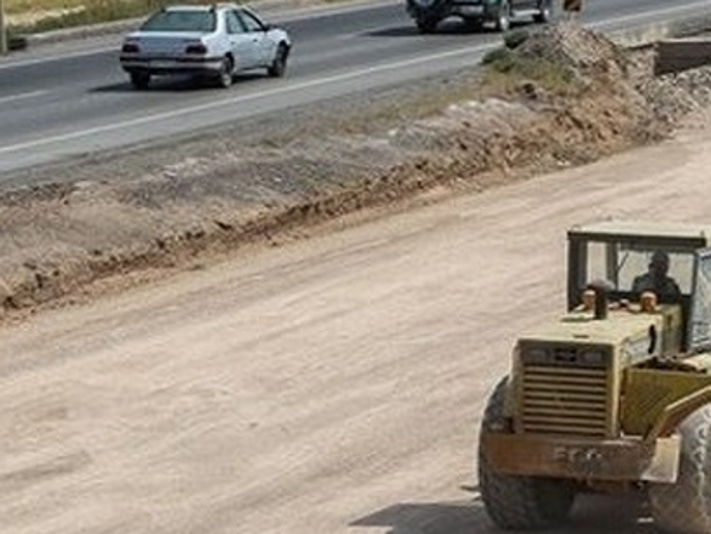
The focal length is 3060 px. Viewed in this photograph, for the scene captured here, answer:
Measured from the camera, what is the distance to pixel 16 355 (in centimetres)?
2813

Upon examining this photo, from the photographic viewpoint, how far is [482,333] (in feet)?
95.2

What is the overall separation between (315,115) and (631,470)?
77.8 ft

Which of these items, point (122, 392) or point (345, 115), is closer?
point (122, 392)

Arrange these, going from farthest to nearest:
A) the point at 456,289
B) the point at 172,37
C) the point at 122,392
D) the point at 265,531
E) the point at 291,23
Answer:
the point at 291,23
the point at 172,37
the point at 456,289
the point at 122,392
the point at 265,531

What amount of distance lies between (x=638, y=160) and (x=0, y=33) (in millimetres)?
16939

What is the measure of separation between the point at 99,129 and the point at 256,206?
7.58m

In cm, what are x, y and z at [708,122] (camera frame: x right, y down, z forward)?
(522, -213, 4522)

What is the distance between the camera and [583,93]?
4438 centimetres

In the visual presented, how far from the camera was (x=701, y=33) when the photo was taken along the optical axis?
51.1 m

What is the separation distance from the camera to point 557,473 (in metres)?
20.2

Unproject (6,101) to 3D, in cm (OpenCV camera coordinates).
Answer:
(-538, -254, 4714)

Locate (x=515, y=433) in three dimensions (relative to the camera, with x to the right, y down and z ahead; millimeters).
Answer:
(1062, 1108, 20312)

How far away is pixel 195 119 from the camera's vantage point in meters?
44.5

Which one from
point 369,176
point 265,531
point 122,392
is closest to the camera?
point 265,531

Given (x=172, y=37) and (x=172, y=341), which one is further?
(x=172, y=37)

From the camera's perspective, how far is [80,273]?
3236 cm

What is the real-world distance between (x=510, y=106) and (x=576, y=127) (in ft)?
3.24

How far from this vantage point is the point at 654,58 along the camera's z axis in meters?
48.9

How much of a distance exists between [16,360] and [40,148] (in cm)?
1360

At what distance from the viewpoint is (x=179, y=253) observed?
112 ft

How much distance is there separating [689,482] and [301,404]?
620cm

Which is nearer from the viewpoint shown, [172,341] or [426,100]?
[172,341]
